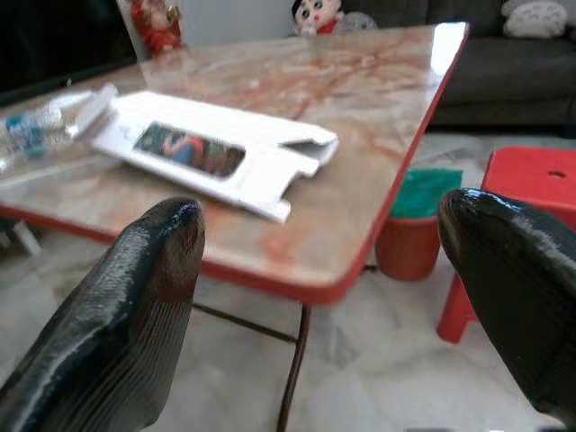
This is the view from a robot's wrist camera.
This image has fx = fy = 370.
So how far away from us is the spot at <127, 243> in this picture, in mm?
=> That's 68 mm.
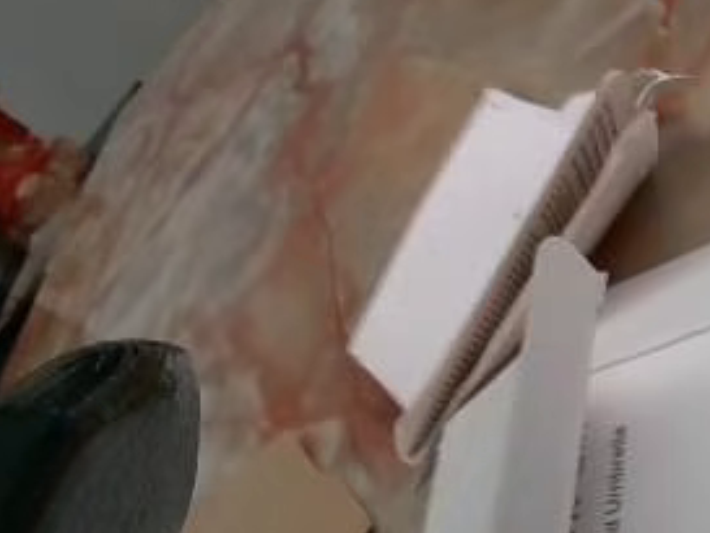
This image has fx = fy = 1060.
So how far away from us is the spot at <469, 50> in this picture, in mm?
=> That's 389 mm.
